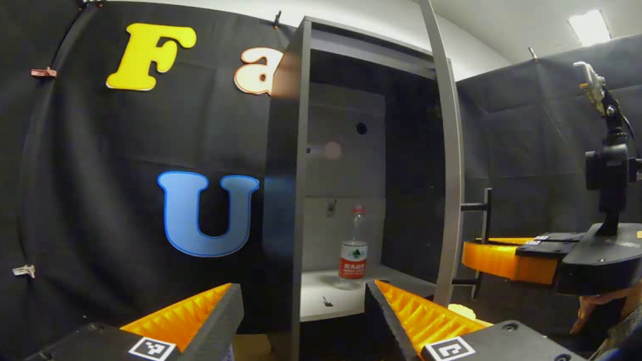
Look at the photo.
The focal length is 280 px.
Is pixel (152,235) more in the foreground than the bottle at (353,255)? no
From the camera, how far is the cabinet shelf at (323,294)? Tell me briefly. Roughly 53.6cm from the viewpoint.
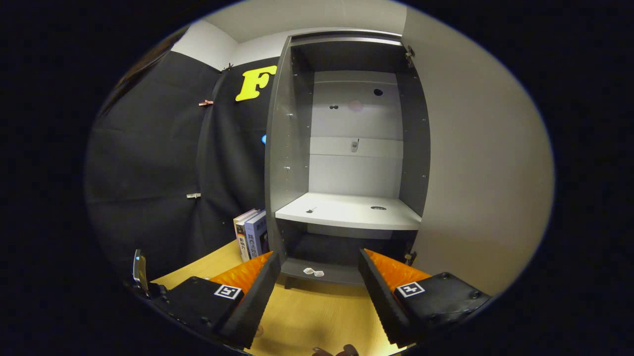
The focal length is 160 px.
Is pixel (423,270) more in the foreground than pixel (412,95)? yes
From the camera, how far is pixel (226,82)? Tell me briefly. Roughly 75.9cm from the viewpoint.
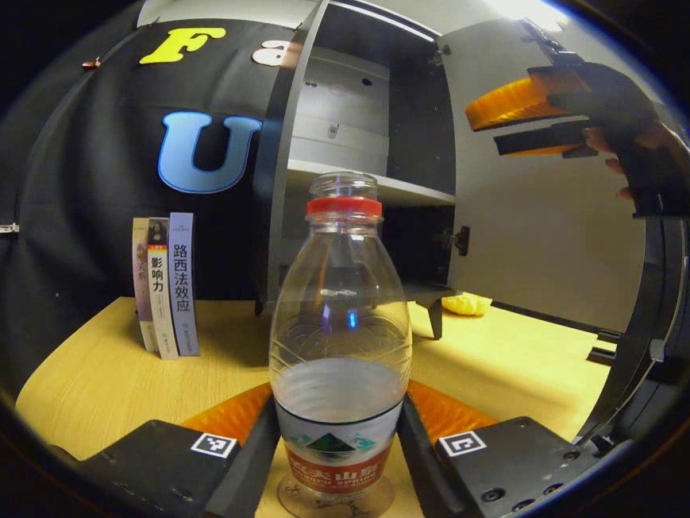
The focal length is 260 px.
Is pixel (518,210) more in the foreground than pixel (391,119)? yes
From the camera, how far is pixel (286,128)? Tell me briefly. Roughly 30.0cm from the viewpoint.
